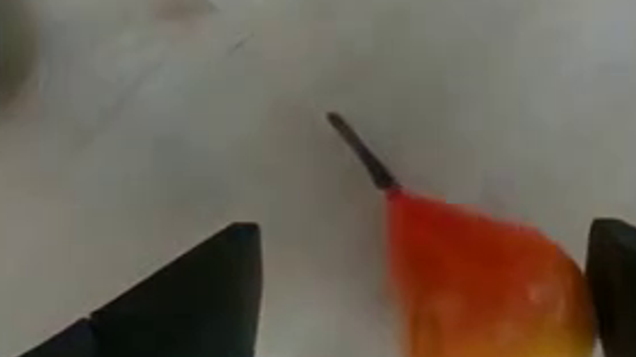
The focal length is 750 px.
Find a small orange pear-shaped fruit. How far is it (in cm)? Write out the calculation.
Pixel: (493, 298)
Endpoints: (395, 283), (544, 237)
Apparent size = √((544 - 395)² + (283 - 237)²) = 156 px
Real size ≈ 2.2 cm
Depth = focal length · real size / apparent size = 750 · 2.2 / 156 = 10.6 cm
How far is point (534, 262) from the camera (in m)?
0.099
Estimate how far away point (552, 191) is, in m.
0.123
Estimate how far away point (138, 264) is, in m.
0.114
